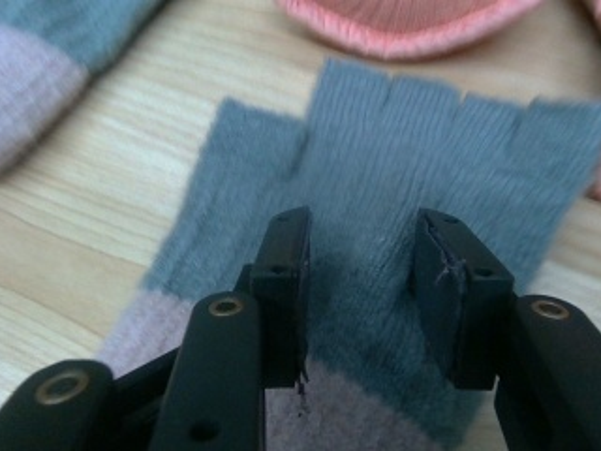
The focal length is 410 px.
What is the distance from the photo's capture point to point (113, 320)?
118mm

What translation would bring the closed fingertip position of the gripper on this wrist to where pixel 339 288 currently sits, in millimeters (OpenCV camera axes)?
(-6, 8, -16)

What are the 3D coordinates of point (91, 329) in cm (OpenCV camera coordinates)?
(-5.9, 2.9, 11.7)

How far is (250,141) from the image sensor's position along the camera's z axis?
11.6 cm

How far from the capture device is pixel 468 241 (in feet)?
0.259

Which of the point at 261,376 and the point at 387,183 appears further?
the point at 387,183

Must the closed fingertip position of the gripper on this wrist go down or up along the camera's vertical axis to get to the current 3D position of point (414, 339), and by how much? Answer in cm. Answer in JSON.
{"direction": "down", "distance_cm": 1.9}

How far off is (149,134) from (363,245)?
0.091 m

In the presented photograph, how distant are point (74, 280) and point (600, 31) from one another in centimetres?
20.9

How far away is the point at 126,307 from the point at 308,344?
58 millimetres

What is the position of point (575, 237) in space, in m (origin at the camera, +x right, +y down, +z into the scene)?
(0.083, 0.004, 0.119)

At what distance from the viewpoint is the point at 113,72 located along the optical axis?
0.160 meters

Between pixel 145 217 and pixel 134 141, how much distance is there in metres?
0.031

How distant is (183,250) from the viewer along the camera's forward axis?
11.2 centimetres

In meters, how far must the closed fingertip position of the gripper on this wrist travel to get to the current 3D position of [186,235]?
0.047

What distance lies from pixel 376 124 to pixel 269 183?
0.120 ft

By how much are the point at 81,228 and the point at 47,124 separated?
42 mm

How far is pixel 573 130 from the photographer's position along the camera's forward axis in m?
0.096

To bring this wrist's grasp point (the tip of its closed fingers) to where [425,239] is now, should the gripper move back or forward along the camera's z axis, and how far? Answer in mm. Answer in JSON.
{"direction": "back", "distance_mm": 24}

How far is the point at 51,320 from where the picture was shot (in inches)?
4.69

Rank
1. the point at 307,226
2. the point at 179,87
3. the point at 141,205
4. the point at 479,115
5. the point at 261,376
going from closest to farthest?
1. the point at 261,376
2. the point at 307,226
3. the point at 479,115
4. the point at 141,205
5. the point at 179,87

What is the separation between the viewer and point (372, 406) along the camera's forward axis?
0.270 ft

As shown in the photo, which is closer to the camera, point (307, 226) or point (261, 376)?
point (261, 376)

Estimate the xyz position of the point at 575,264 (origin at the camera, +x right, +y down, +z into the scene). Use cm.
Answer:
(8.1, 1.1, 11.5)

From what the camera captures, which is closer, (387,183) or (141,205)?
(387,183)

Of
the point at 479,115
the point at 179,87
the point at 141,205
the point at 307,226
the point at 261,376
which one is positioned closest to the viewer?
the point at 261,376

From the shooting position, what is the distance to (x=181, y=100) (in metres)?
0.153
